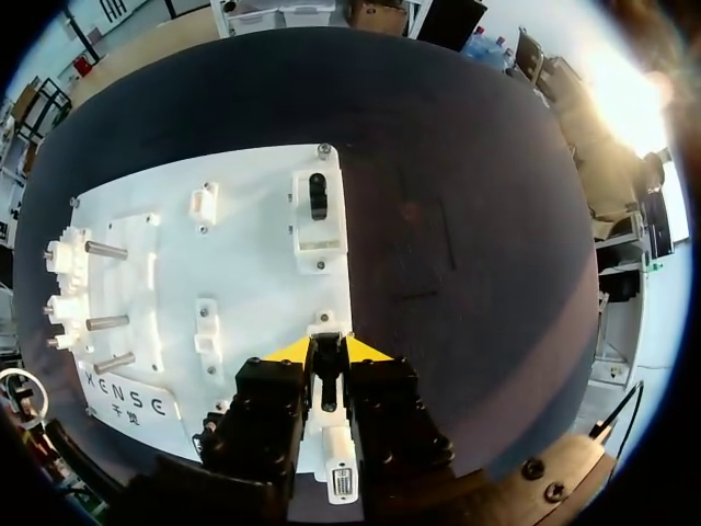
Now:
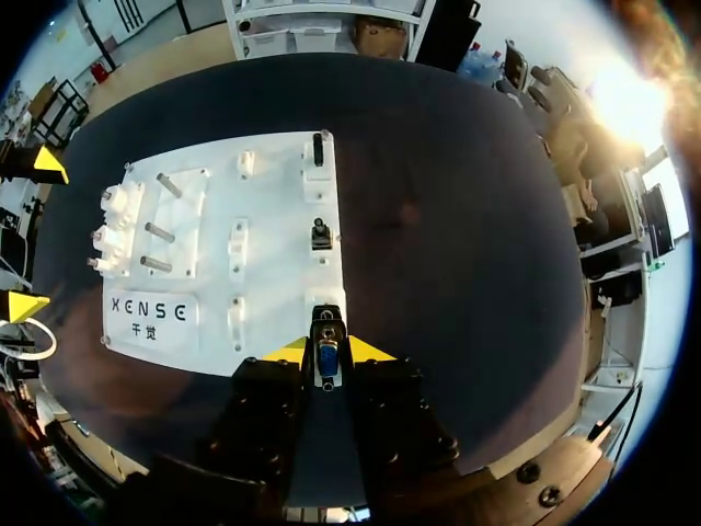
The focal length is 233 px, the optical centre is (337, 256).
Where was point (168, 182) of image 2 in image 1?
[100, 249]
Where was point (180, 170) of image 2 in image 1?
[125, 214]
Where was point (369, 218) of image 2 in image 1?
[392, 291]
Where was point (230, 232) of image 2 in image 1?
[195, 319]
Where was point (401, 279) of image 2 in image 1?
[428, 368]
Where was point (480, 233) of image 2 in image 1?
[520, 289]
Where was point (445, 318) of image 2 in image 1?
[471, 398]
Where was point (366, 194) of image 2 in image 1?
[387, 252]
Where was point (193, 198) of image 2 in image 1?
[141, 262]
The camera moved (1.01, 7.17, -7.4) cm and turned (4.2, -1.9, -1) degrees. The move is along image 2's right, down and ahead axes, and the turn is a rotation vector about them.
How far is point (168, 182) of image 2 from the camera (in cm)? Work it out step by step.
Same point in image 1: (100, 249)
Lens distortion: too large to triangulate
Estimated depth ≈ 17.2 cm
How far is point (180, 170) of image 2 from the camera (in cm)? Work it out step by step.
Same point in image 1: (125, 214)
Lens distortion: too large to triangulate
Estimated depth ≈ 21.7 cm
